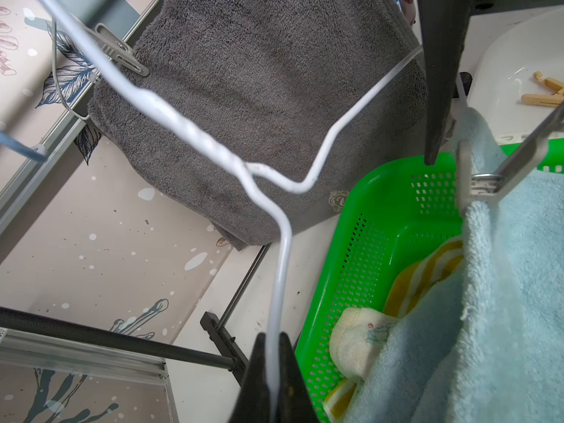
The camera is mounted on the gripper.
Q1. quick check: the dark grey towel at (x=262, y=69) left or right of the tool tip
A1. left

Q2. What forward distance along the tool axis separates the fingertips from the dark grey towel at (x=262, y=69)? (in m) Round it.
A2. approx. 0.28m

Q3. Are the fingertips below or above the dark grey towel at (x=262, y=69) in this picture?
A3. below

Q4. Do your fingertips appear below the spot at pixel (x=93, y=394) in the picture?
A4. no

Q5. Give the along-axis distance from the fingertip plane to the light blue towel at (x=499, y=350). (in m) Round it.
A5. approx. 0.01m

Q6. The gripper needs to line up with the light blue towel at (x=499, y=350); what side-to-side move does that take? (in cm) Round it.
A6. 11cm to the right

